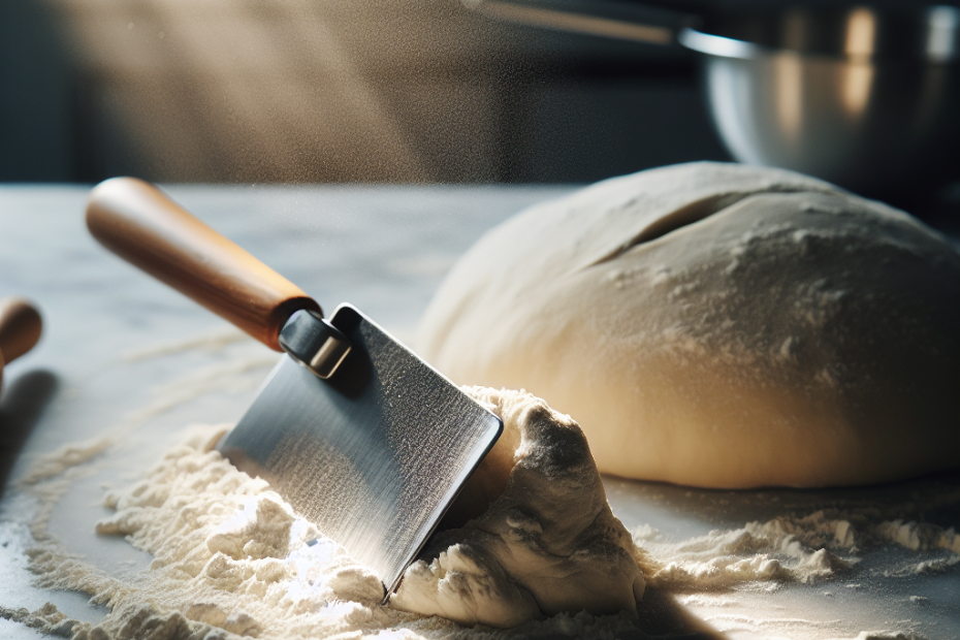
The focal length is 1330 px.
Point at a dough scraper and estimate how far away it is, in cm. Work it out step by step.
Location: (316, 391)
Edges: (112, 181), (440, 518)
Size in the image = sqrt((440 - 112)**2 + (518 - 181)**2) = 470 px
Real size ~ 19.6 cm
Depth = focal length * real size / size in the image = 1330 * 19.6 / 470 = 55.5 cm
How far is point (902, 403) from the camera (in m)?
0.60
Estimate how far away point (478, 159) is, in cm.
57.4
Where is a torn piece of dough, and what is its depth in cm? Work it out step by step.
Location: (531, 534)
Edges: (479, 622), (582, 435)
Size in the image = sqrt((582 - 479)**2 + (622 - 435)**2) = 213 px
Real size ~ 8.1 cm
Depth = focal length * real size / size in the image = 1330 * 8.1 / 213 = 50.6 cm
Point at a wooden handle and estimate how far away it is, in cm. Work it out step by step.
Location: (192, 258)
Edges: (91, 192), (318, 312)
Size in the image = sqrt((318 - 91)**2 + (312 - 192)**2) = 257 px
Real size ~ 11.9 cm
Depth = focal length * real size / size in the image = 1330 * 11.9 / 257 = 61.6 cm
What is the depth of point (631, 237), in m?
0.65
